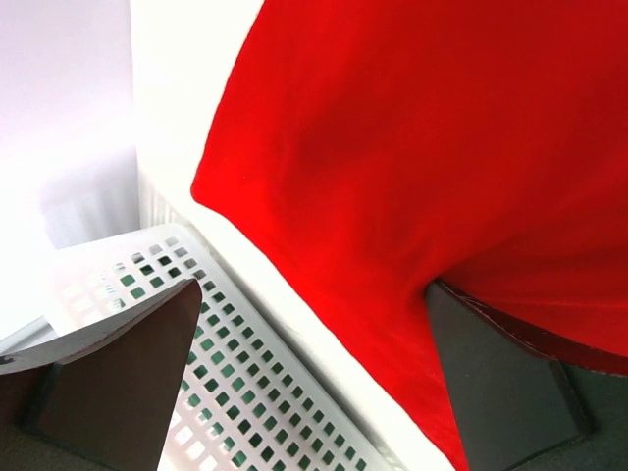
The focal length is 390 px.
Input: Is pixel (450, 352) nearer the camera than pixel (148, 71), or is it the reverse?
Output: Pixel (450, 352)
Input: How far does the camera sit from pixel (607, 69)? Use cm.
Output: About 7 cm
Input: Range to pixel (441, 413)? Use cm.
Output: About 19 cm
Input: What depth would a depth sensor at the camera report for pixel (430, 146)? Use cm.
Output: About 11 cm
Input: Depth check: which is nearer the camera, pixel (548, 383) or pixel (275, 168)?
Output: Pixel (548, 383)
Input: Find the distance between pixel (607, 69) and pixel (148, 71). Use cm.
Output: About 20 cm
